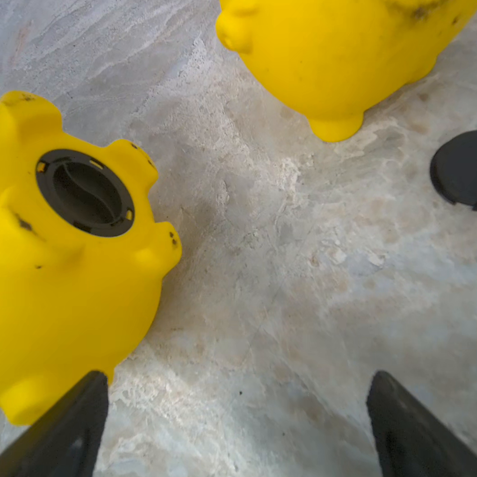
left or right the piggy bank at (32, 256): Left.
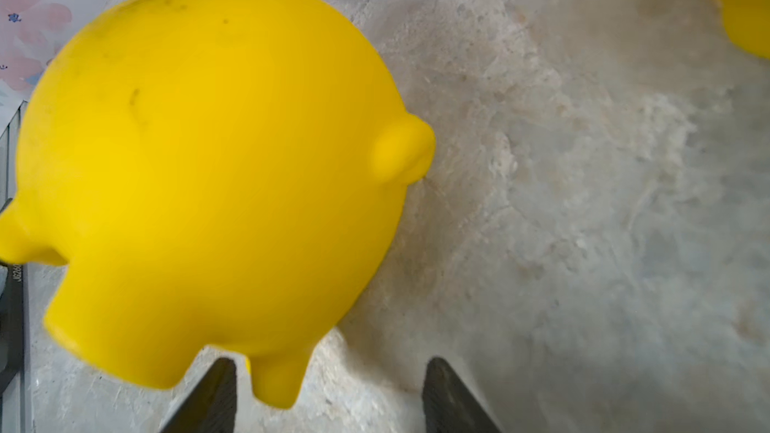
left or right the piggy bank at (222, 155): Left.
